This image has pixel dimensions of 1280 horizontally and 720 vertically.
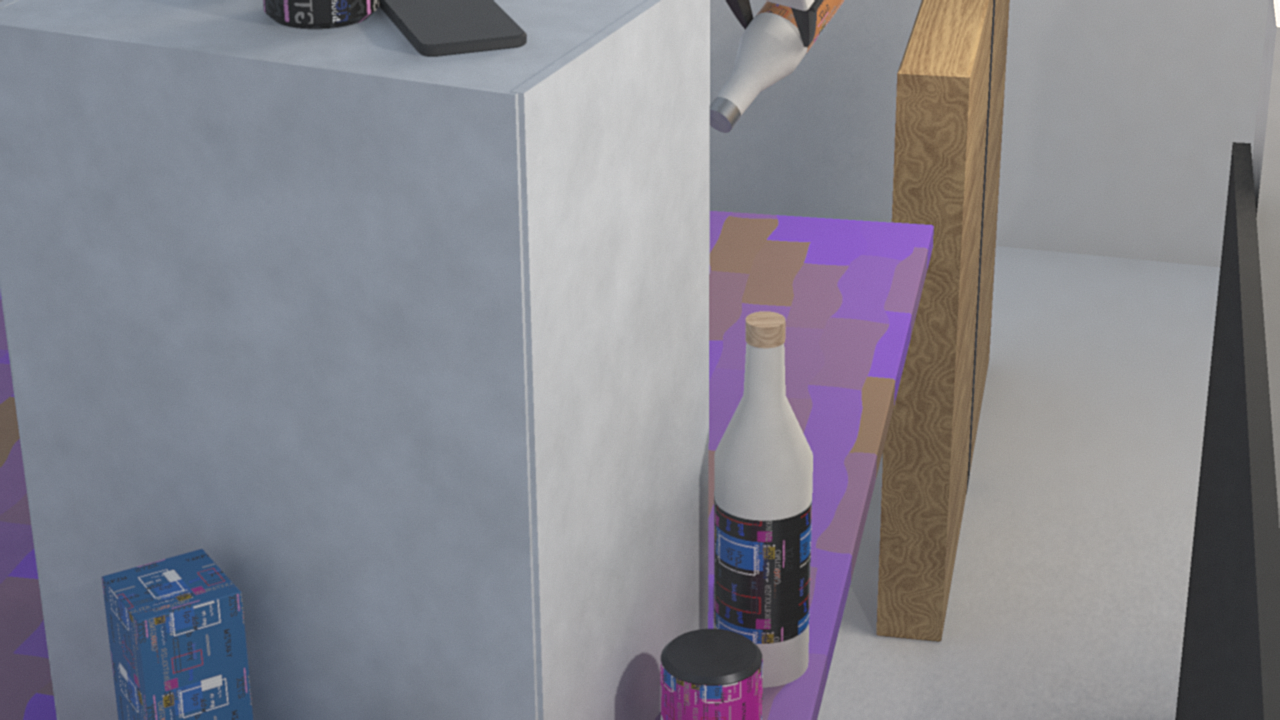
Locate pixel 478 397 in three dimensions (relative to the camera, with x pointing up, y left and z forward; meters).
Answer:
(-0.024, 0.105, 1.575)

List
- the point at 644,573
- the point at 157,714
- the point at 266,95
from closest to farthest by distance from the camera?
the point at 266,95 < the point at 157,714 < the point at 644,573

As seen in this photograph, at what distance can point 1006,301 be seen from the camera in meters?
4.213

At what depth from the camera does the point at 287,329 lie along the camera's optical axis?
63.67 inches

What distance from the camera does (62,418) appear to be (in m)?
1.733

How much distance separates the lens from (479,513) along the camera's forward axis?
5.291 ft

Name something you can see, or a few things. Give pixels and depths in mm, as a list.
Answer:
- bottle (764, 512): 1845 mm

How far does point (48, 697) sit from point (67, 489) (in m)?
0.233

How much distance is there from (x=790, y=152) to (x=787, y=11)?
7.215 feet

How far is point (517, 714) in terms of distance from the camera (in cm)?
166.9

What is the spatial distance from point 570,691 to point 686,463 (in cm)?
22.6

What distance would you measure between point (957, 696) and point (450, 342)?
65.49 inches

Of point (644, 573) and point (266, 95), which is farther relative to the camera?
point (644, 573)

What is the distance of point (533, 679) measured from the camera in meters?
1.650

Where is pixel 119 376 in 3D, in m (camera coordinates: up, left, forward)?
(-0.012, 0.364, 1.695)

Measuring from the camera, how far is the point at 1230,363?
239.6 centimetres

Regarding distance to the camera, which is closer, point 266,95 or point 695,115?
point 266,95

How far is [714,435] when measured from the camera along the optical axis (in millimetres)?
2311
